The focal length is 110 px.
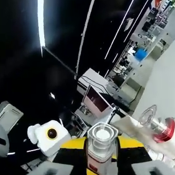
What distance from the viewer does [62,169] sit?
0.166ft

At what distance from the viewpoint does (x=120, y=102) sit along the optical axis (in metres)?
4.00

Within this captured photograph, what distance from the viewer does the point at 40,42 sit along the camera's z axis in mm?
1844

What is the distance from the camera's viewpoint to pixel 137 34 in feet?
15.24

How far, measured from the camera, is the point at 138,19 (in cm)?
438.4

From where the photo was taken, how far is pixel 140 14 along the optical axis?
4201mm

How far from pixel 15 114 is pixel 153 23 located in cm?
622.1

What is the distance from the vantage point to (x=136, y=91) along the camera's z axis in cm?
372.4

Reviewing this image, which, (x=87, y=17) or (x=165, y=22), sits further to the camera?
(x=165, y=22)

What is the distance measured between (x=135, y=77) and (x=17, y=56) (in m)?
3.10

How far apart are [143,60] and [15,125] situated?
4.18 metres

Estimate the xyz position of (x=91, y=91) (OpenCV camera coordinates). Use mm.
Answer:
(28, 28, 787)

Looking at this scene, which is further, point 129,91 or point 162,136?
point 129,91

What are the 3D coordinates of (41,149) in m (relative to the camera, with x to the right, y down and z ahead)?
(-0.103, 0.128, 0.185)

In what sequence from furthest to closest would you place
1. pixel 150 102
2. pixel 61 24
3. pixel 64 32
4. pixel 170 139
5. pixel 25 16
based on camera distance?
1. pixel 64 32
2. pixel 61 24
3. pixel 25 16
4. pixel 150 102
5. pixel 170 139

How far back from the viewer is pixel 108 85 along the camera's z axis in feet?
13.60

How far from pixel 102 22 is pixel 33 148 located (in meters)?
6.07
